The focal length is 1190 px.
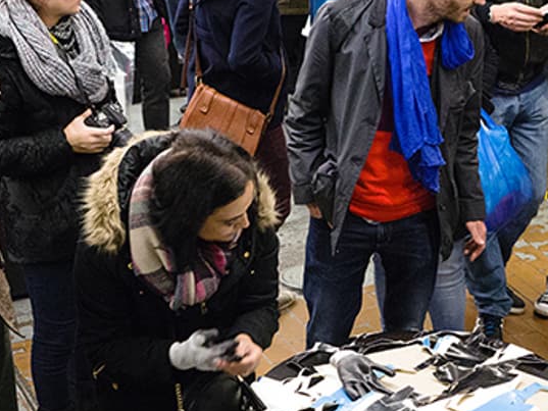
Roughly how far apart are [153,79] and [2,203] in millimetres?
2521

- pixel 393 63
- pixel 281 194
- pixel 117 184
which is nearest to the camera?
pixel 117 184

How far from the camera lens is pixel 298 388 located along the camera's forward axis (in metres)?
2.88

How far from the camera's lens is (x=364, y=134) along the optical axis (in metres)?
3.39

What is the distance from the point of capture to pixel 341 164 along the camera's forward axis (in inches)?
135

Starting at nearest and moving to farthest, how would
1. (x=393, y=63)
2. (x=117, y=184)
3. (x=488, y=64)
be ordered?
1. (x=117, y=184)
2. (x=393, y=63)
3. (x=488, y=64)

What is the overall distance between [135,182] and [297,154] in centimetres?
98

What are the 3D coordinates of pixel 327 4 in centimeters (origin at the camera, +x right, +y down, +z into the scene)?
(15, -58, 344)

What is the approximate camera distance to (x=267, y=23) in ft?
14.7

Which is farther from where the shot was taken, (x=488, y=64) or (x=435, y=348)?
(x=488, y=64)

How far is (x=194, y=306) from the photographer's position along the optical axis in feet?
9.03

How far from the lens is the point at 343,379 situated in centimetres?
286

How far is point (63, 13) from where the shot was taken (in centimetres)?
350

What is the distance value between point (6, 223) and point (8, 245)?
0.07 meters

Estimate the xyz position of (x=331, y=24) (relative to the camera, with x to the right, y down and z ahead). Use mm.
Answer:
(164, -519, 3423)

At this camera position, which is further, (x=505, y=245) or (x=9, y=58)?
(x=505, y=245)

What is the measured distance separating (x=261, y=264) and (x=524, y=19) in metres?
1.78

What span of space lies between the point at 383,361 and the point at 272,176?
2.20 m

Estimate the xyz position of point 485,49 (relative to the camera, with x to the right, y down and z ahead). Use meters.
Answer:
(0.70, -0.52, 3.92)

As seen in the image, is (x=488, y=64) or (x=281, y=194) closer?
(x=488, y=64)

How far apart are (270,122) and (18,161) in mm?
1715

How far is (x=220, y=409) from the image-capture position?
2679 mm

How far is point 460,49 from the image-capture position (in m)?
3.44
